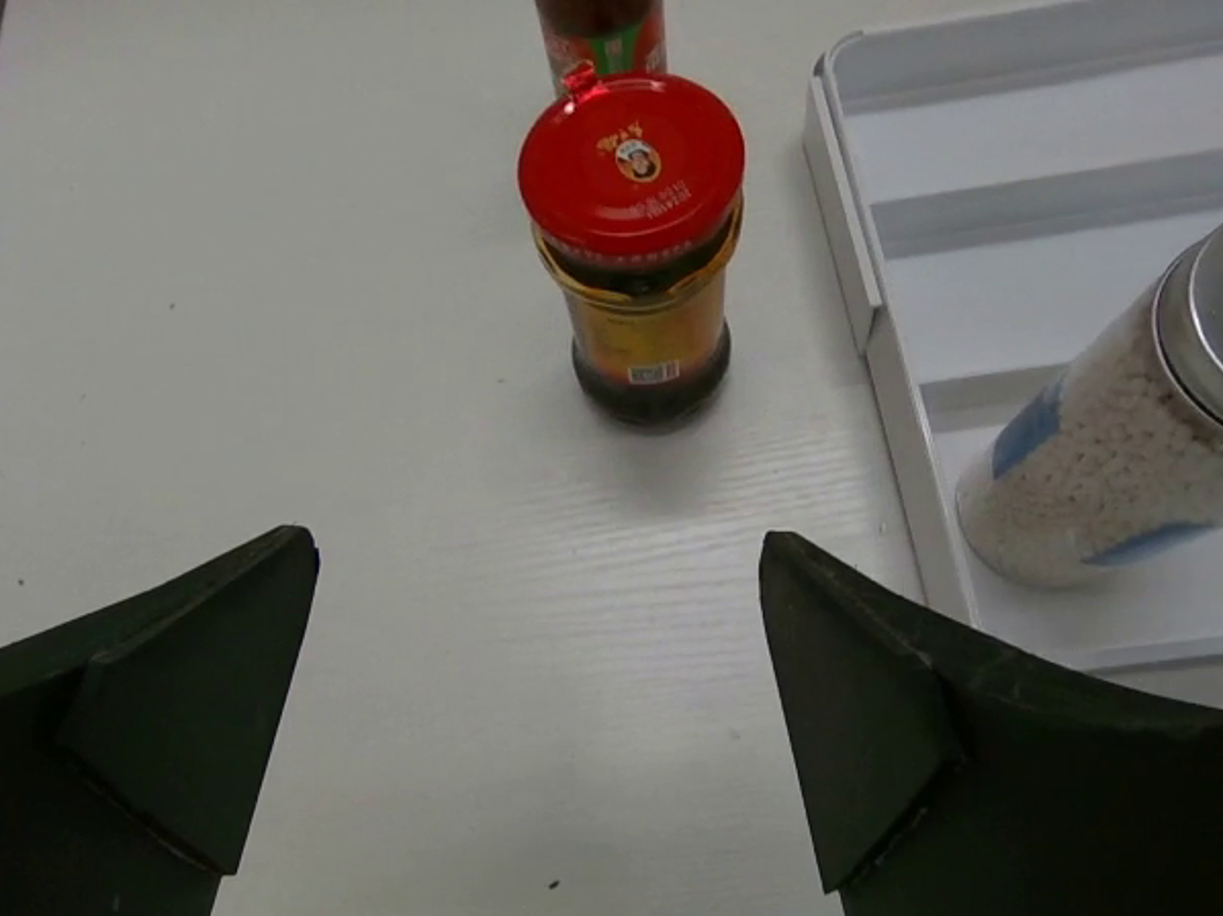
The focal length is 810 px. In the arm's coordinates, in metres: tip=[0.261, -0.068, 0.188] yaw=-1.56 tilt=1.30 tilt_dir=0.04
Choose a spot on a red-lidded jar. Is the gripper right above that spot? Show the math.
Red-lidded jar: pixel (632, 162)
Going straight down, the gripper lands at: (604, 682)
Offset right in the picture ≈ 0.021 m
Offset up in the picture ≈ 0.124 m
Picture right, in the arm's axes = (cos(yaw), sin(yaw)) = (cos(-1.56), sin(-1.56)) = (0.011, -1.000)
Picture up, in the arm's axes = (-sin(yaw), cos(yaw)) = (1.000, 0.011)
Move = offset right * picture right + offset up * picture up = 0.021 * (0.011, -1.000) + 0.124 * (1.000, 0.011) = (0.124, -0.020) m
Goal = tip + move = (0.261, -0.068) + (0.124, -0.020) = (0.385, -0.088) m
Distance to move = sqrt(0.124^2 + (-0.020)^2) = 0.126 m
Lined up (within 0.02 m)? 0.126 >= 0.02, so no
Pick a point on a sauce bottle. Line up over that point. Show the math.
Sauce bottle: pixel (602, 5)
Going straight down, the gripper lands at: (604, 682)
Offset right in the picture ≈ 0.013 m
Offset up in the picture ≈ 0.238 m
Picture right, in the arm's axes = (cos(yaw), sin(yaw)) = (cos(-1.56), sin(-1.56)) = (0.011, -1.000)
Picture up, in the arm's axes = (-sin(yaw), cos(yaw)) = (1.000, 0.011)
Move = offset right * picture right + offset up * picture up = 0.013 * (0.011, -1.000) + 0.238 * (1.000, 0.011) = (0.238, -0.010) m
Goal = tip + move = (0.261, -0.068) + (0.238, -0.010) = (0.499, -0.078) m
Distance to move = sqrt(0.238^2 + (-0.010)^2) = 0.238 m
Lined up before moving (within 0.02 m)? 0.238 >= 0.02, so no
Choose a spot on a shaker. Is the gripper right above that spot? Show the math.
Shaker: pixel (1111, 471)
Going straight down, the gripper lands at: (604, 682)
Offset right in the picture ≈ 0.139 m
Offset up in the picture ≈ 0.034 m
Picture right, in the arm's axes = (cos(yaw), sin(yaw)) = (cos(-1.56), sin(-1.56)) = (0.011, -1.000)
Picture up, in the arm's axes = (-sin(yaw), cos(yaw)) = (1.000, 0.011)
Move = offset right * picture right + offset up * picture up = 0.139 * (0.011, -1.000) + 0.034 * (1.000, 0.011) = (0.036, -0.139) m
Goal = tip + move = (0.261, -0.068) + (0.036, -0.139) = (0.297, -0.207) m
Distance to move = sqrt(0.036^2 + (-0.139)^2) = 0.144 m
Lined up (within 0.02 m)? 0.144 >= 0.02, so no
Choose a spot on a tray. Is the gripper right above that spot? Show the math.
Tray: pixel (1015, 164)
Going straight down, the gripper lands at: (604, 682)
Offset right in the picture ≈ 0.188 m
Offset up in the picture ≈ 0.217 m
Picture right, in the arm's axes = (cos(yaw), sin(yaw)) = (cos(-1.56), sin(-1.56)) = (0.011, -1.000)
Picture up, in the arm's axes = (-sin(yaw), cos(yaw)) = (1.000, 0.011)
Move = offset right * picture right + offset up * picture up = 0.188 * (0.011, -1.000) + 0.217 * (1.000, 0.011) = (0.219, -0.186) m
Goal = tip + move = (0.261, -0.068) + (0.219, -0.186) = (0.480, -0.254) m
Distance to move = sqrt(0.219^2 + (-0.186)^2) = 0.287 m
Lined up (within 0.02 m)? 0.287 >= 0.02, so no
